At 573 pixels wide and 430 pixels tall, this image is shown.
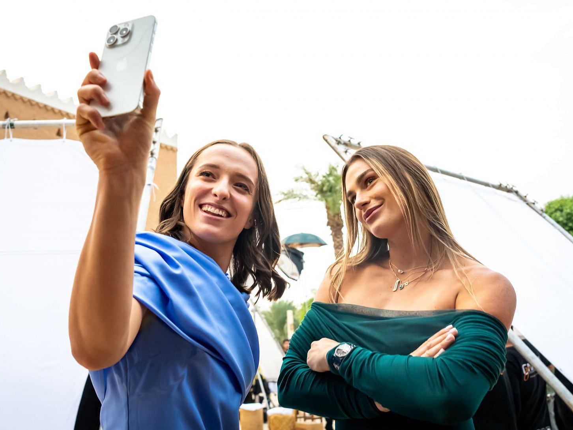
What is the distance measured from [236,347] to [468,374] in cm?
66

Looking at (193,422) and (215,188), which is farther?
(215,188)

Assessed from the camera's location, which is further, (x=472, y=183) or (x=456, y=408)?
(x=472, y=183)

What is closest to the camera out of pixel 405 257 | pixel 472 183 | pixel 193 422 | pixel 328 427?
pixel 193 422

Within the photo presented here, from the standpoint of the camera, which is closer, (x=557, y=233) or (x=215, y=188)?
(x=215, y=188)

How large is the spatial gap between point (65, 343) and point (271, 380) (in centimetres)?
807

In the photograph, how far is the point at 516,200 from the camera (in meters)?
5.47

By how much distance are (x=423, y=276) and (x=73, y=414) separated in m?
2.38

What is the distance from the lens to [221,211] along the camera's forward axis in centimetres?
149

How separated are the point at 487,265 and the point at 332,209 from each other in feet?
39.2

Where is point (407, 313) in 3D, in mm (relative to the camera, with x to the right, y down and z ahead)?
(406, 331, 1511)

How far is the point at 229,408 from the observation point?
118 cm

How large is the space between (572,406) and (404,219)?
189 cm

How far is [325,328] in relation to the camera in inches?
64.5

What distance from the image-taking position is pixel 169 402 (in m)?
1.06

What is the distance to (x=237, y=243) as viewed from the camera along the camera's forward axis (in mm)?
1805

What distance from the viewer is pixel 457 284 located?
59.2 inches

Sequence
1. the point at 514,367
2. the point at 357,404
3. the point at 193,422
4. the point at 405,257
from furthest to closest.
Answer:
the point at 514,367
the point at 405,257
the point at 357,404
the point at 193,422

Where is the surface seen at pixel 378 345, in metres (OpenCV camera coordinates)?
(0.30, 0.43, 1.48)

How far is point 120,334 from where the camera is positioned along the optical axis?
2.66ft

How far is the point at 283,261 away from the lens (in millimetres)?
2646

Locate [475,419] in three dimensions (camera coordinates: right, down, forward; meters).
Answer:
(1.06, 1.15, 2.52)

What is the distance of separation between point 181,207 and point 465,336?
1050 millimetres
